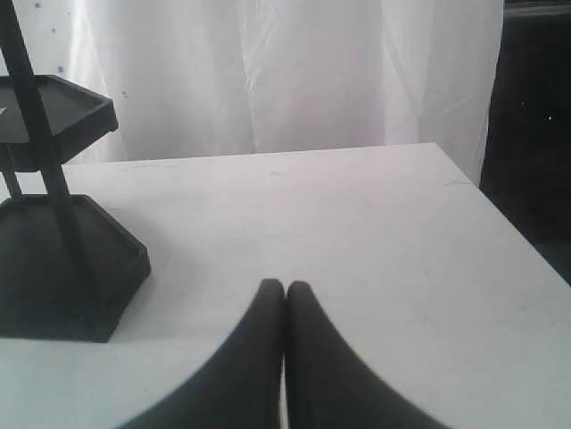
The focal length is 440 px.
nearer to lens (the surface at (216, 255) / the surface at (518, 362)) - the surface at (518, 362)
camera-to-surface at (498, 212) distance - 50.0 cm
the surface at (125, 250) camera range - 44.2 cm
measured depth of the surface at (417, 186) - 56.9 cm
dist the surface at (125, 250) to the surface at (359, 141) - 44.8 cm
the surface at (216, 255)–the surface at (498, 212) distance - 31.8 cm
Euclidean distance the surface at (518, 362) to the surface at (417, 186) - 28.6 cm
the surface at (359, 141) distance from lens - 75.2 cm
